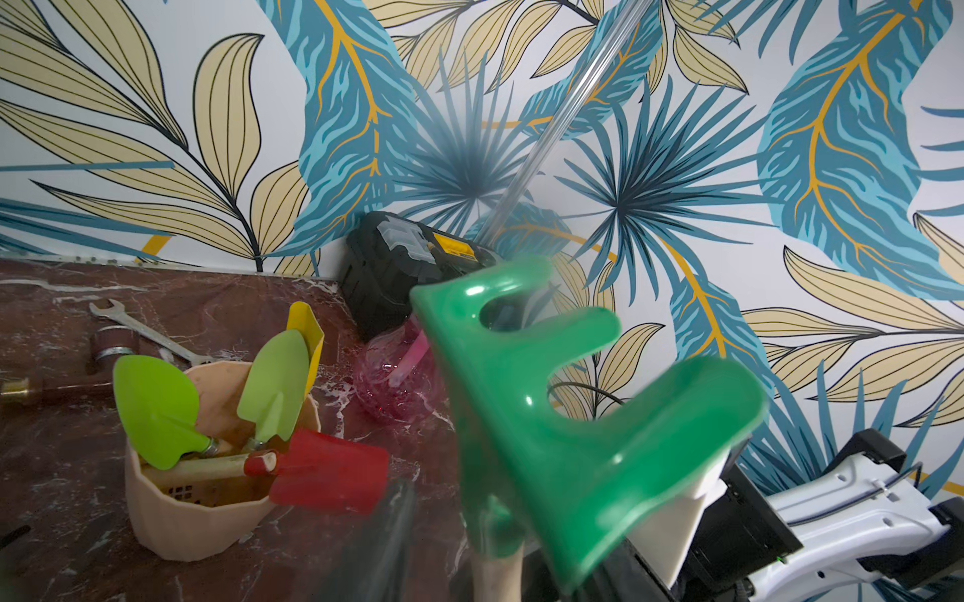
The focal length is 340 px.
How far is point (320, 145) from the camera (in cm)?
56.7
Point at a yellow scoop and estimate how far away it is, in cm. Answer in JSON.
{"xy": [305, 328], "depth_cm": 33.1}
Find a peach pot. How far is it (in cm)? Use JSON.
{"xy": [176, 516], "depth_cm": 24.5}
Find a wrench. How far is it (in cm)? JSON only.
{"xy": [146, 333], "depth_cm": 41.8}
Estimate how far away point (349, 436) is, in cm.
48.8
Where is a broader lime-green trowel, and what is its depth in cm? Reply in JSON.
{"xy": [156, 411], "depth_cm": 27.3}
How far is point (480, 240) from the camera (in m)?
0.98
